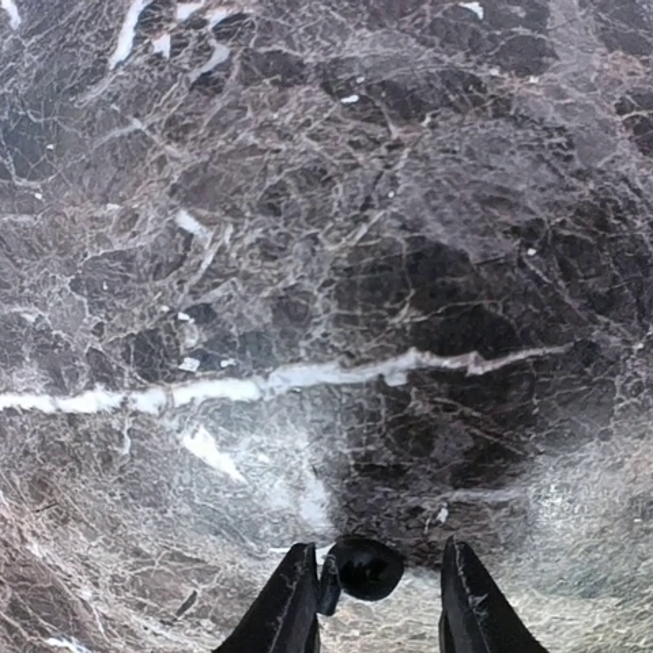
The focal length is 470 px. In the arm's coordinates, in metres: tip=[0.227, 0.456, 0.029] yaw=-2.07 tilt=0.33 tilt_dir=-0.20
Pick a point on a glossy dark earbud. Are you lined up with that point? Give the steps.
Glossy dark earbud: at (361, 567)
Going straight down, the gripper lands at: (384, 532)
Gap right in the image: about -0.006 m
Gap up in the image: about -0.010 m
Image right, in the arm's axes = (cos(yaw), sin(yaw)) = (cos(-2.07), sin(-2.07)) = (-0.479, -0.878)
Image up, in the arm's axes = (-sin(yaw), cos(yaw)) = (0.878, -0.479)
Move = gap right * image right + gap up * image up = -0.006 * (-0.479, -0.878) + (-0.010) * (0.878, -0.479) = (-0.006, 0.010) m
Target = tip + move = (0.227, 0.456) + (-0.006, 0.010) = (0.221, 0.466) m
Distance to move = sqrt((-0.006)^2 + 0.010^2) = 0.012 m
Lined up (within 0.02 m)? 0.012 < 0.02, so yes
